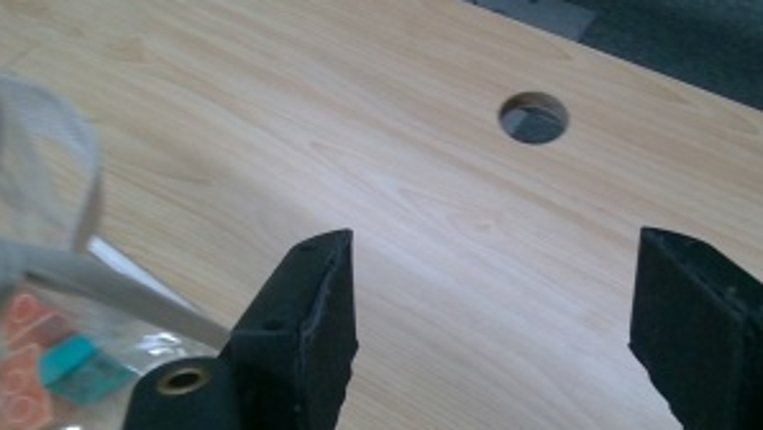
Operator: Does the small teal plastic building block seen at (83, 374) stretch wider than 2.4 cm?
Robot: yep
